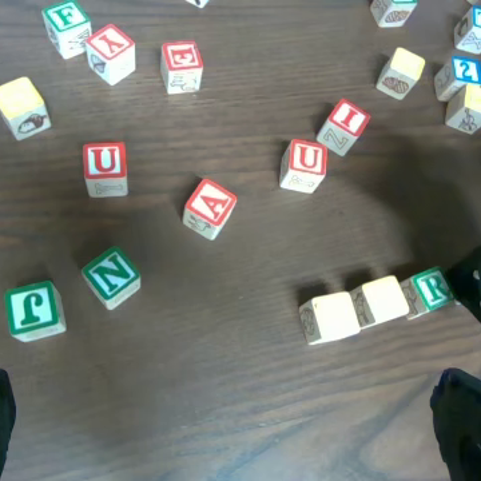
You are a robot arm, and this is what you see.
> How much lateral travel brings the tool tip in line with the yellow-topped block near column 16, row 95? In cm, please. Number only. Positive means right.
-15.2
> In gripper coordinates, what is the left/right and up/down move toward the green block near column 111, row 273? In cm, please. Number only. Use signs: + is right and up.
-7.1, -7.4
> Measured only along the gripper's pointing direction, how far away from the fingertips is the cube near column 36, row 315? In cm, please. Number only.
15.1
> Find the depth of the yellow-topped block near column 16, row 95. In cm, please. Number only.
32.4
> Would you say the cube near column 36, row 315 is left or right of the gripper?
left
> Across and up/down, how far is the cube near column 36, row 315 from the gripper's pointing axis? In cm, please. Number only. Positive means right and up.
-11.4, -8.9
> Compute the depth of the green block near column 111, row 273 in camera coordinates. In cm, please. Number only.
28.9
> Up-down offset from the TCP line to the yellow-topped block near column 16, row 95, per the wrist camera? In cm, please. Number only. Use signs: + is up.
2.8
